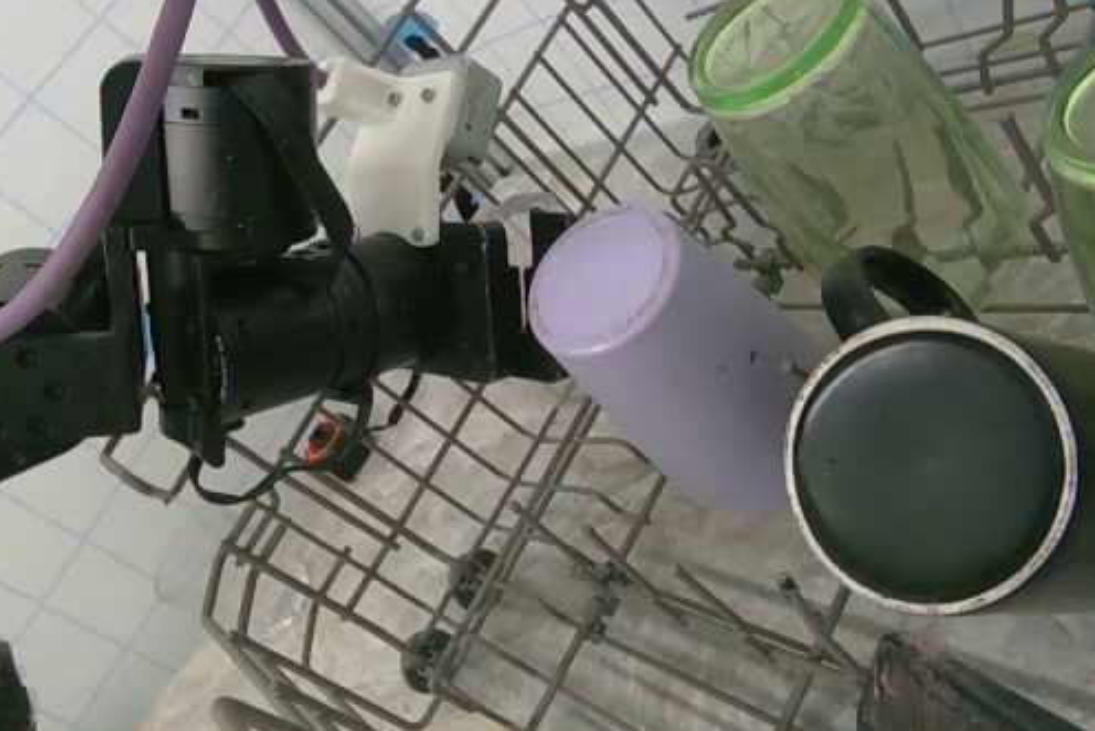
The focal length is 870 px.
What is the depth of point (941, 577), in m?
0.21
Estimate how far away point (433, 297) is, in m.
0.35
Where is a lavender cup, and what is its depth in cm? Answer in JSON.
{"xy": [681, 380], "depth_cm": 28.9}
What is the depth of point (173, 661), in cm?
80.6
